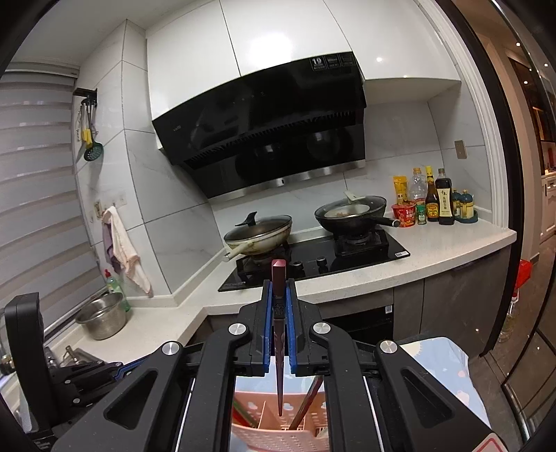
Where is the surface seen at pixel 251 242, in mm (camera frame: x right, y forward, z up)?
(-110, 850, -33)

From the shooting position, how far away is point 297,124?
0.838 m

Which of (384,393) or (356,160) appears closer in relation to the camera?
(384,393)

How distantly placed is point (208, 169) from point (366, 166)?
84.3cm

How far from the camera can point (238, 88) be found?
2.249 feet

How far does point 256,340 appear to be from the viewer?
7.6 centimetres

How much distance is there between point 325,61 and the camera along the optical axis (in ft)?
1.958

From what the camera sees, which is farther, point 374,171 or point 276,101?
point 374,171

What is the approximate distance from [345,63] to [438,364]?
0.966 metres

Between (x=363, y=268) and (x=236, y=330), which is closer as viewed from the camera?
(x=236, y=330)

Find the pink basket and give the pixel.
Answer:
(278, 431)

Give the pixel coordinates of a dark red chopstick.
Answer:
(278, 313)

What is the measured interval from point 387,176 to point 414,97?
511 mm

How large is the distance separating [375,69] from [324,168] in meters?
0.568

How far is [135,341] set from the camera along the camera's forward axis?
0.555m

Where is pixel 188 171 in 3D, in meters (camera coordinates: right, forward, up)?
(-0.470, 1.018, 0.322)

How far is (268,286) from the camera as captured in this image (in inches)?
4.64

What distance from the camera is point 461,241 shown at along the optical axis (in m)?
0.620

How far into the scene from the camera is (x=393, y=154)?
102.8 cm
